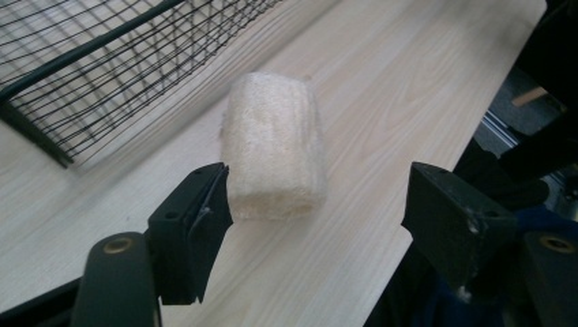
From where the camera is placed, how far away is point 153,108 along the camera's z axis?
0.208 m

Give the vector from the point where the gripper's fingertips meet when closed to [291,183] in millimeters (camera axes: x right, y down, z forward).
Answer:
(-9, 2, 36)

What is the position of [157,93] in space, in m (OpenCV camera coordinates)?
(-0.095, -0.051, 0.211)

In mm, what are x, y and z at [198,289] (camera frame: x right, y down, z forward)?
(-22, 31, 73)

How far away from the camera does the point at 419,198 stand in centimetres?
9.1

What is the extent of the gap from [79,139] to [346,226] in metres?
0.191

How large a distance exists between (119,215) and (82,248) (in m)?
0.025

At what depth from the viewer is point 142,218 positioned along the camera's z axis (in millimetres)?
184

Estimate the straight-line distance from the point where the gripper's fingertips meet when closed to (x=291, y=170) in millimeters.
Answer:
39

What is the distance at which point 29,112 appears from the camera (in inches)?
7.26

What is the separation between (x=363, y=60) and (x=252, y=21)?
4.25 inches

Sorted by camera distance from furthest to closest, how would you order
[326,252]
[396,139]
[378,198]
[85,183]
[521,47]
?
1. [521,47]
2. [396,139]
3. [378,198]
4. [326,252]
5. [85,183]

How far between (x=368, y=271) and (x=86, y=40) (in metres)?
0.262

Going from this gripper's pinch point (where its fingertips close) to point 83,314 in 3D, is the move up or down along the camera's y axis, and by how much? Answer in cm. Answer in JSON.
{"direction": "down", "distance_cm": 1.8}

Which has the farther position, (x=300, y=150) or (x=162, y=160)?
(x=162, y=160)

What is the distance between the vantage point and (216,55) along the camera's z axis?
236mm

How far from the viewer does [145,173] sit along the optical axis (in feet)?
0.632

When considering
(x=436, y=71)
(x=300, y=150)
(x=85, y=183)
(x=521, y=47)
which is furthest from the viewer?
(x=521, y=47)

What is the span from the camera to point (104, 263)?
0.061m

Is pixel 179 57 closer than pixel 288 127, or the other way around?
pixel 288 127

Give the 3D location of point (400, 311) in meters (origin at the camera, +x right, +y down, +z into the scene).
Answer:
(0.107, 0.142, 0.283)

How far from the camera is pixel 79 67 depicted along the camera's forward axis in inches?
7.94

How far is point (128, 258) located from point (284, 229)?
15.0 centimetres

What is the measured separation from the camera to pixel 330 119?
9.76 inches

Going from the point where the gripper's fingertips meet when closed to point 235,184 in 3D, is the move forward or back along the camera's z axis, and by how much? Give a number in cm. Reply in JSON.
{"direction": "forward", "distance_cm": 3.8}

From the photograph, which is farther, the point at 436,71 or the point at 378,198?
the point at 436,71

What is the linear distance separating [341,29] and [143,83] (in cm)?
18.7
